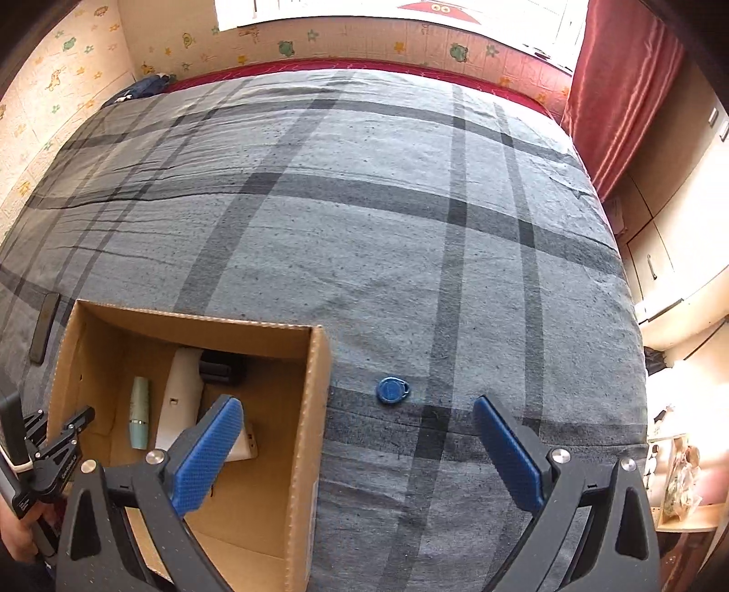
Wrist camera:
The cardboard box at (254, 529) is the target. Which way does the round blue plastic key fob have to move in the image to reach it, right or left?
left

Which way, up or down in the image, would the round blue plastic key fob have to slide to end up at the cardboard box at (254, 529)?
down

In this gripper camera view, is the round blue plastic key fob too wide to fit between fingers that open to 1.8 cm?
yes

